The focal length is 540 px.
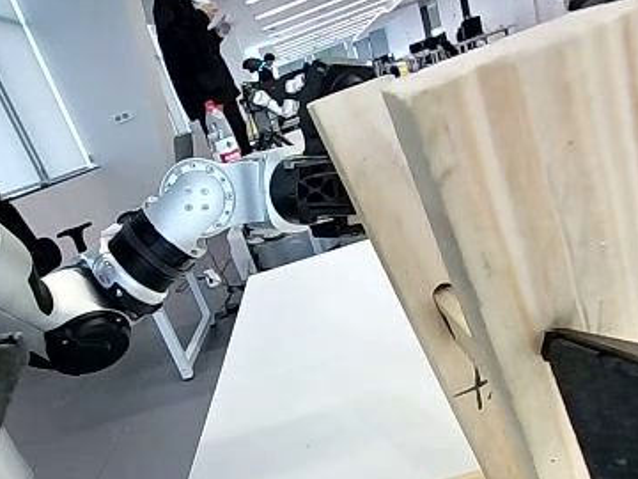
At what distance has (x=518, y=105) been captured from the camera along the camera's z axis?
0.341 ft

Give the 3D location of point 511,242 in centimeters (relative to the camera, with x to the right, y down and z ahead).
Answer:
(3.6, 0.1, 10.8)

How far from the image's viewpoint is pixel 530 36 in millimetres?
106

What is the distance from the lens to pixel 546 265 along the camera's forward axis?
0.361 ft

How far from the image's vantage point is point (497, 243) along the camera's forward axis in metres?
0.107

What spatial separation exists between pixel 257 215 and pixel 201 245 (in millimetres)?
57

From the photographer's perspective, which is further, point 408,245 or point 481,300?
point 408,245

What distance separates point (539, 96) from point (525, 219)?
22mm

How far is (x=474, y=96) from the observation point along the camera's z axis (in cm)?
9.6

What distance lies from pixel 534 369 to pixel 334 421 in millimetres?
354

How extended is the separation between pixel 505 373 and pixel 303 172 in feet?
0.911

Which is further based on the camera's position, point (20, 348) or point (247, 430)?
point (247, 430)

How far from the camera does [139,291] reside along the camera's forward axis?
0.423 meters

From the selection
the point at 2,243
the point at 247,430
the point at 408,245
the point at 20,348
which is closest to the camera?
the point at 20,348

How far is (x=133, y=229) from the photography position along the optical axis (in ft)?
1.377

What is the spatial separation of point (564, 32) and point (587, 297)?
0.049 meters

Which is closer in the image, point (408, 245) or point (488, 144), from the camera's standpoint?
point (488, 144)

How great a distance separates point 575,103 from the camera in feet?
0.354

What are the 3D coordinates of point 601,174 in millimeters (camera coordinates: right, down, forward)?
(54, -12, 112)

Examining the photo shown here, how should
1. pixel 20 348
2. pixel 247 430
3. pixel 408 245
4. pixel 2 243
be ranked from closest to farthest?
pixel 20 348 < pixel 408 245 < pixel 2 243 < pixel 247 430

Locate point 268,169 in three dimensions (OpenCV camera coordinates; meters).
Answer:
(-0.037, -0.049, 0.397)

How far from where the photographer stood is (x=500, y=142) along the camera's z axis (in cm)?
10.4

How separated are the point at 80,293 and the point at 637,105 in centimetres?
39.1
